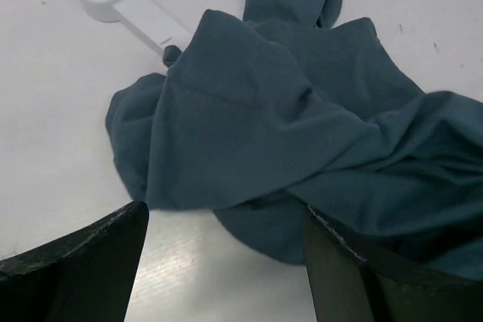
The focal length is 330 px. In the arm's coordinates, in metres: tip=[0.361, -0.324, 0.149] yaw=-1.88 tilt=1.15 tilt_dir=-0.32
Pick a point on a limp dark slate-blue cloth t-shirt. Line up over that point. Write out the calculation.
Limp dark slate-blue cloth t-shirt: at (282, 113)
Going straight down, the gripper lands at: (225, 237)
Offset right in the picture ≈ 0.034 m
Offset up in the picture ≈ 0.063 m
Picture right, in the arm's axes = (cos(yaw), sin(yaw)) = (cos(-1.88), sin(-1.88)) = (-0.304, -0.953)
Picture up, in the arm's axes = (-sin(yaw), cos(yaw)) = (0.953, -0.304)
Move = offset right · picture right + offset up · picture up = 0.034 · (-0.304, -0.953) + 0.063 · (0.953, -0.304) = (0.050, -0.052) m
Goal = tip + move = (0.361, -0.324) + (0.050, -0.052) = (0.411, -0.376) m
Length of the move = √(0.050² + (-0.052)²) = 0.072 m
Already lined up (within 0.02 m)? 0.072 ≥ 0.02, so no
